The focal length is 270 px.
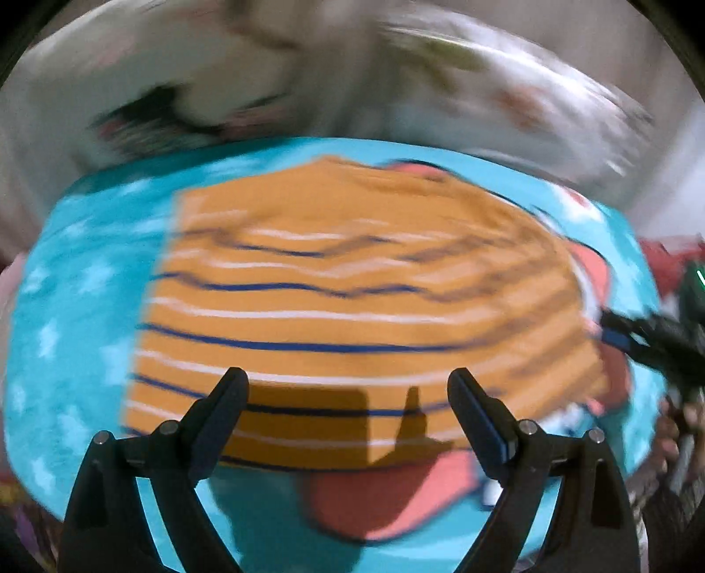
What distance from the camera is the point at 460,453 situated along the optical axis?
167 mm

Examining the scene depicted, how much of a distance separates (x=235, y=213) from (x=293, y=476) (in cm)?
21.5

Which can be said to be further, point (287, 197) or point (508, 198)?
point (508, 198)

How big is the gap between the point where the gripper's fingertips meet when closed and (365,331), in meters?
0.048

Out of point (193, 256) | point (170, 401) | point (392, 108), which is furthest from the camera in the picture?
point (392, 108)

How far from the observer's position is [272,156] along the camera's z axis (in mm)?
282

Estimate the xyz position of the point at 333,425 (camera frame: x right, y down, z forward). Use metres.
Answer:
(-0.009, 0.079, 0.151)

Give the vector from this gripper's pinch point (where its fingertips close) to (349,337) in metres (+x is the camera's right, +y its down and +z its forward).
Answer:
(0.001, -0.007, 0.043)

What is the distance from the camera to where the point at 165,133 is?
21.9 centimetres

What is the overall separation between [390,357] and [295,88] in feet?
1.101

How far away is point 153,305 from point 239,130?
231mm

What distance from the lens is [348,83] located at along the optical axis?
275 millimetres

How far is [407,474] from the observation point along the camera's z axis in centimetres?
15.9

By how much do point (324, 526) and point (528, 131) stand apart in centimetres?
48.5

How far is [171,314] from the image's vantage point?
16.6 centimetres

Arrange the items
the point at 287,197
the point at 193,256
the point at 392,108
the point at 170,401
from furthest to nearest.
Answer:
the point at 392,108, the point at 287,197, the point at 193,256, the point at 170,401

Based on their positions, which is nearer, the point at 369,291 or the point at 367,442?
the point at 367,442

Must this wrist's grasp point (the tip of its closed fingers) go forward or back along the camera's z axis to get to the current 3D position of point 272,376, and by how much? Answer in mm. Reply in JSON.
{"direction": "forward", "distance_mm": 29}

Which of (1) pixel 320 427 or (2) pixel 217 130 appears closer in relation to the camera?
(1) pixel 320 427

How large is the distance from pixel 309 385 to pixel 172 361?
100 mm

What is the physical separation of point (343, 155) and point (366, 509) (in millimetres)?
348

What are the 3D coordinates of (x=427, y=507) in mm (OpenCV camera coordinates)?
(59, 158, 148)

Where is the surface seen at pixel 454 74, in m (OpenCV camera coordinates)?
(0.120, -0.251, 0.215)

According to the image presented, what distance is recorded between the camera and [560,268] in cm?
22.1

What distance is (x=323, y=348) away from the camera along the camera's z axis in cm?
16.9

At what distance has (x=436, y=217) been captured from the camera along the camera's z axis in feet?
0.805

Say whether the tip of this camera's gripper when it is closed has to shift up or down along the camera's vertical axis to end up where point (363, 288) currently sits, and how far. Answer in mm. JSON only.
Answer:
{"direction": "up", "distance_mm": 39}
